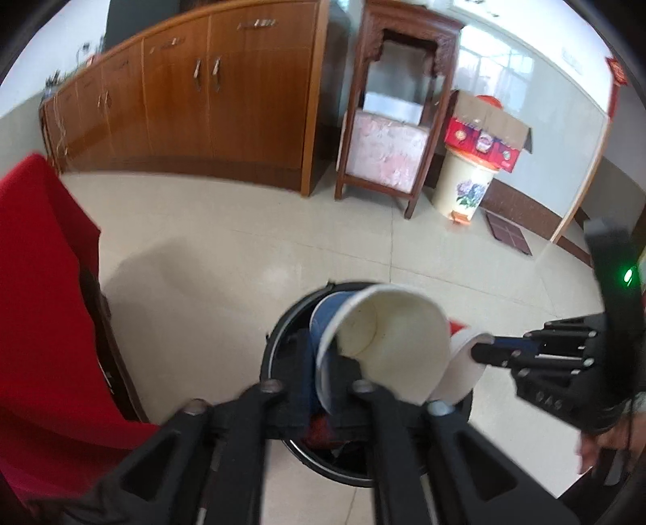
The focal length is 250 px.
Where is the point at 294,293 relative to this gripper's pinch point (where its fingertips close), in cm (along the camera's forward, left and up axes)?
(47.4, 5.2, -1.0)

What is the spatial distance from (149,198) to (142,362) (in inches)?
29.74

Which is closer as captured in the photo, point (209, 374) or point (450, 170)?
point (209, 374)

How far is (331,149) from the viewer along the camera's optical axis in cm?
102.3

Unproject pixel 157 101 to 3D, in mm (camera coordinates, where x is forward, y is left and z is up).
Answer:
(680, 669, 734)

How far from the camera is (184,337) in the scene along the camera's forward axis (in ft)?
1.606

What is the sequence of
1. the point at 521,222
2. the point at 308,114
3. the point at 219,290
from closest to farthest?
the point at 219,290 → the point at 308,114 → the point at 521,222

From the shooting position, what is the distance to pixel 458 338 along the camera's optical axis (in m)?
0.159

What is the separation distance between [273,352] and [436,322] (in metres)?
0.177

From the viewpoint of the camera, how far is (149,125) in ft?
2.541

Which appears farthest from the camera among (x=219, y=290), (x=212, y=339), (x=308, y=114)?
(x=308, y=114)

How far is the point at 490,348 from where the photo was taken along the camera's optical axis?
0.527 feet

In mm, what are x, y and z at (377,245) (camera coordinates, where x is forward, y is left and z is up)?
(757, -192, 93)

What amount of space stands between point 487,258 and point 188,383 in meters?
1.042

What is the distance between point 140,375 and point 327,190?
2.931 ft

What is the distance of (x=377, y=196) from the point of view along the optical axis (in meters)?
0.971

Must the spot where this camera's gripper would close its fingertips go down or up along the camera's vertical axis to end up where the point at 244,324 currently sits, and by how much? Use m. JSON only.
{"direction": "down", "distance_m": 0.077}

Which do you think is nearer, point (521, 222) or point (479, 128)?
point (479, 128)

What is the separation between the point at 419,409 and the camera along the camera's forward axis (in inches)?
2.70

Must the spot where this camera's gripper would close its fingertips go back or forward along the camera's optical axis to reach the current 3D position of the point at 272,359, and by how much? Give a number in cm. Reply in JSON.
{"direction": "forward", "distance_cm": 10.9}

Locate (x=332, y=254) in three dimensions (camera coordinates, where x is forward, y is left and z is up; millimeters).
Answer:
(712, -48, 61)

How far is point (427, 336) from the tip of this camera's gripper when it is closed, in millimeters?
61

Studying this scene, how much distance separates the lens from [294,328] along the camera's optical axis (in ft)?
0.922

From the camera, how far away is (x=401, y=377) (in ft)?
0.424

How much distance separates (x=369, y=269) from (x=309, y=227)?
0.238m

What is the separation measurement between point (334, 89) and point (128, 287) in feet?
3.232

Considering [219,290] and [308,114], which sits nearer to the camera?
[219,290]
